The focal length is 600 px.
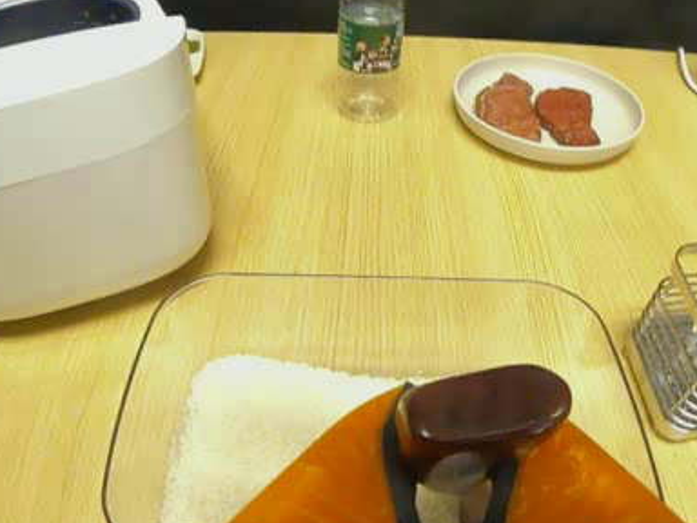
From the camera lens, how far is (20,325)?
0.344 meters

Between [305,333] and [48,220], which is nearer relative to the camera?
[48,220]

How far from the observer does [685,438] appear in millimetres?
276

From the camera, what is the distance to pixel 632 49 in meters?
0.671

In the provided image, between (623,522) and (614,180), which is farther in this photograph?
(614,180)

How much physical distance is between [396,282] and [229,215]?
0.472ft

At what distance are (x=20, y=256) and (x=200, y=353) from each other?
0.402 ft

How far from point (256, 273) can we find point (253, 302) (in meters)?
0.030

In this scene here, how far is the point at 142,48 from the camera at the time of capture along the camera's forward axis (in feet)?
0.888

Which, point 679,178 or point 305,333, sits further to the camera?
point 679,178

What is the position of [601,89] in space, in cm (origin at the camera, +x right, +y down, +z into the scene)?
(27.0, -20.2, 55.2)

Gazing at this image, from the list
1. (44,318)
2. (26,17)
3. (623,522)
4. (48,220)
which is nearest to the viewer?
(623,522)

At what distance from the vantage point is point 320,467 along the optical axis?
117mm

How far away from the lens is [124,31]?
11.09 inches

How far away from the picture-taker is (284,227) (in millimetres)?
428

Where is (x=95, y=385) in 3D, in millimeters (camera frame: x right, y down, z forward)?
(-152, 91, 318)

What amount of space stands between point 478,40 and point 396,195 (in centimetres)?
37.6

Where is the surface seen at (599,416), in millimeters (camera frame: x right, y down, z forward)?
(136, 108, 300)

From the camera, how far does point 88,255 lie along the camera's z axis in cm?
31.6

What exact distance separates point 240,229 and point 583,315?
250 millimetres

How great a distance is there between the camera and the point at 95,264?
0.324 metres

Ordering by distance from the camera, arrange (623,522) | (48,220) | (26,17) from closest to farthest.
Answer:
(623,522), (48,220), (26,17)

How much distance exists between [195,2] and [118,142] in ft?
1.802
